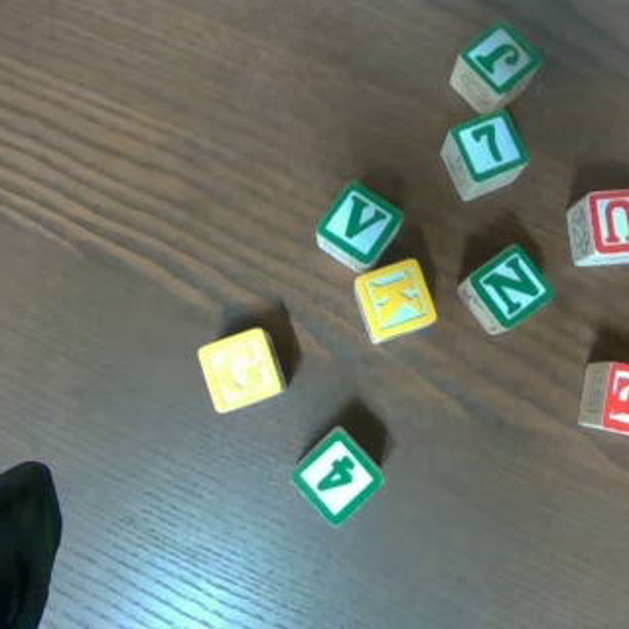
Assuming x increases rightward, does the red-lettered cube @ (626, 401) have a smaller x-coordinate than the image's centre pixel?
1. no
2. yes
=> 1
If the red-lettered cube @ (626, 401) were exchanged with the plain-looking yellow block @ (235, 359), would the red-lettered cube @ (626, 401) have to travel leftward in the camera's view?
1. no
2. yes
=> 2
